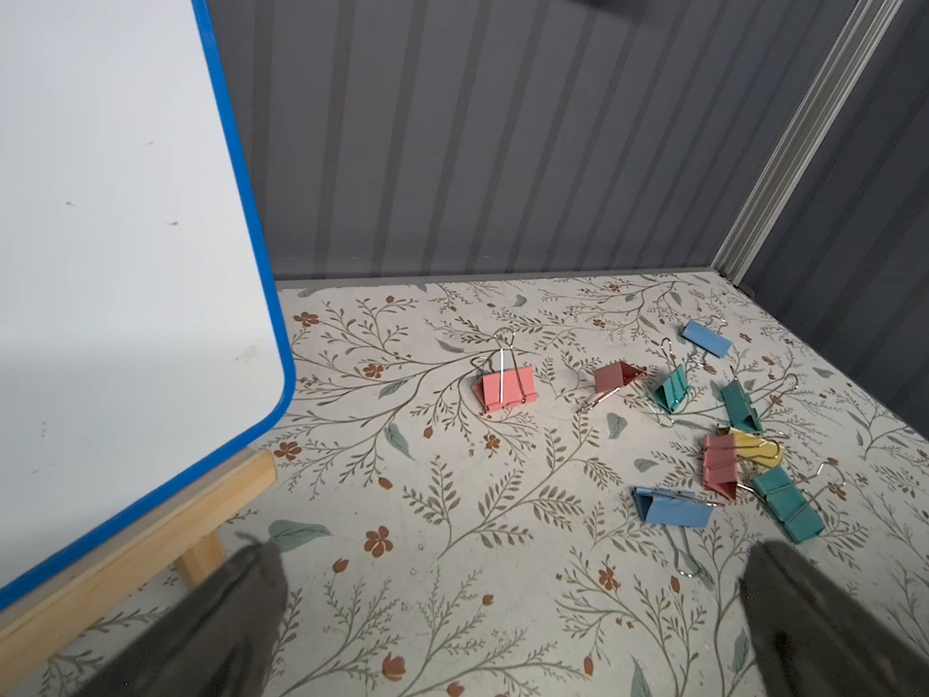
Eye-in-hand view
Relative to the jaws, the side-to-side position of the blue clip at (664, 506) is one hundred ten millimetres right.
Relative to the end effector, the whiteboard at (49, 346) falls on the left.
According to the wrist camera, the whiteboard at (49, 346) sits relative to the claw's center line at five millimetres up.
